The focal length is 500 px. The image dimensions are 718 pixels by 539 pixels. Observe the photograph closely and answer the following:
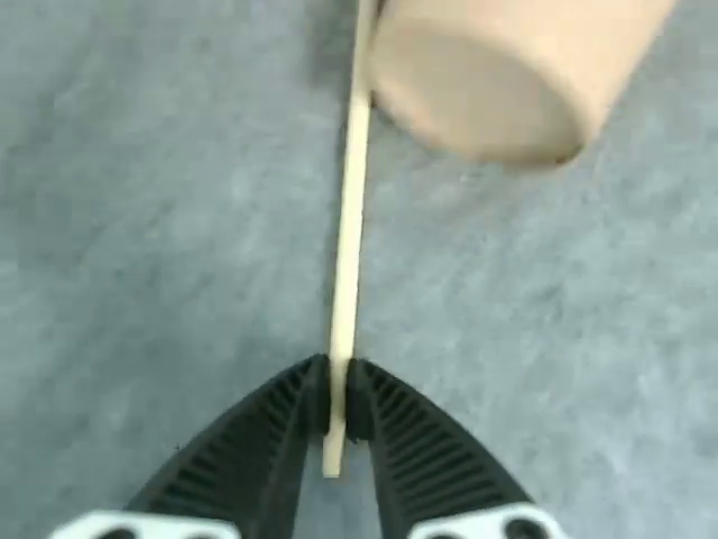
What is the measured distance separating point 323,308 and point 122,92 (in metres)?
0.084

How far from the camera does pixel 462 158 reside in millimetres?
138

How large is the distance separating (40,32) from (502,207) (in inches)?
5.45

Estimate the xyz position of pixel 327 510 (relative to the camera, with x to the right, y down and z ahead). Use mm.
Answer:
(-10, 54, 115)

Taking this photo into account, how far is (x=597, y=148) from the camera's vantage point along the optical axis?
137 mm

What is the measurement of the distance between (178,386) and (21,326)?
1.67 inches

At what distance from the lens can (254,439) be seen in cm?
9.6

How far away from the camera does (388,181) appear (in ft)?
0.449

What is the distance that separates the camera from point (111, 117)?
14.1 centimetres

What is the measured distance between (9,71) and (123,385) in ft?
0.310

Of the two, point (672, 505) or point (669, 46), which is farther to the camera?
point (669, 46)

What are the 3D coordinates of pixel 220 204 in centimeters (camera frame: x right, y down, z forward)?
(-4.1, -1.7, 13.5)

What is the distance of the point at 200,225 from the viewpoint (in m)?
0.134

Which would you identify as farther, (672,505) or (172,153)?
(172,153)

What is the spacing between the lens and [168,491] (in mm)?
83

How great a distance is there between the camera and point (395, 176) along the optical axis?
13.7 cm

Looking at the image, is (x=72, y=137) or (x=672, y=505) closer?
(x=672, y=505)

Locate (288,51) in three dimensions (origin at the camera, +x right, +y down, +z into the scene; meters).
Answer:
(-0.024, -0.063, 0.145)

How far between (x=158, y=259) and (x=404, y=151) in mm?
71

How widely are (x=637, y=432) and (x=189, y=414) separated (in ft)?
0.352

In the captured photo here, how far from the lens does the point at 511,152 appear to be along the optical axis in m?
0.137
